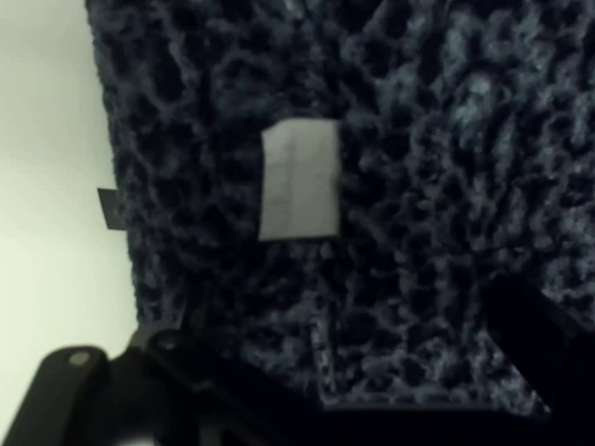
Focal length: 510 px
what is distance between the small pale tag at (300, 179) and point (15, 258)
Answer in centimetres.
~14.0 cm
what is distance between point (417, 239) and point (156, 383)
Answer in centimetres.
~8.4 cm
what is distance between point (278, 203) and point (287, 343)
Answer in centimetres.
~4.4 cm
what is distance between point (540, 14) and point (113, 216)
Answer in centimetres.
~16.5 cm
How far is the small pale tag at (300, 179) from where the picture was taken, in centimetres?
Roughly 13.9 cm.
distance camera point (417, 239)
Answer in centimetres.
About 15.2 cm.
